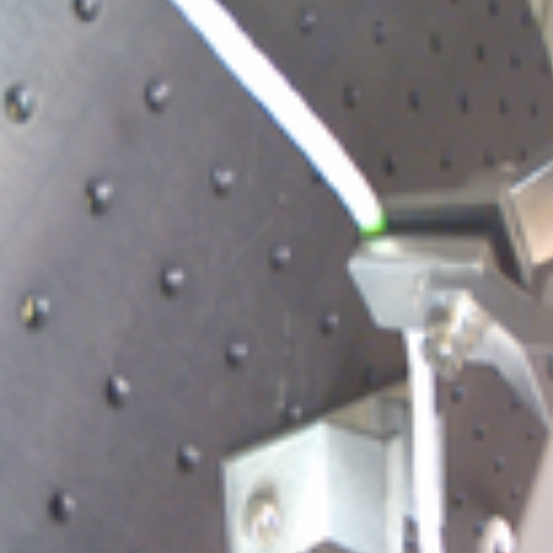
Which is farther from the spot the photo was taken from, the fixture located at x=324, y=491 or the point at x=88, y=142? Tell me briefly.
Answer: The fixture located at x=324, y=491, I'd say.
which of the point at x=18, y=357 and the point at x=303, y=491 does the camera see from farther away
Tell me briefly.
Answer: Looks like the point at x=303, y=491.
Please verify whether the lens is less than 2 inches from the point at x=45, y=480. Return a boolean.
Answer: False
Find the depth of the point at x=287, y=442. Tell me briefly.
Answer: About 6.5 inches.
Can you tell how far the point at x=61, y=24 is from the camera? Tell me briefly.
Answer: Close to 4.9 inches.
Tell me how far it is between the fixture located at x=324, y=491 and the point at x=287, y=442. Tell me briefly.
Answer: The distance is about 0.8 inches.
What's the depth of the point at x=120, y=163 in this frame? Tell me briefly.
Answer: Maybe 5.3 inches.
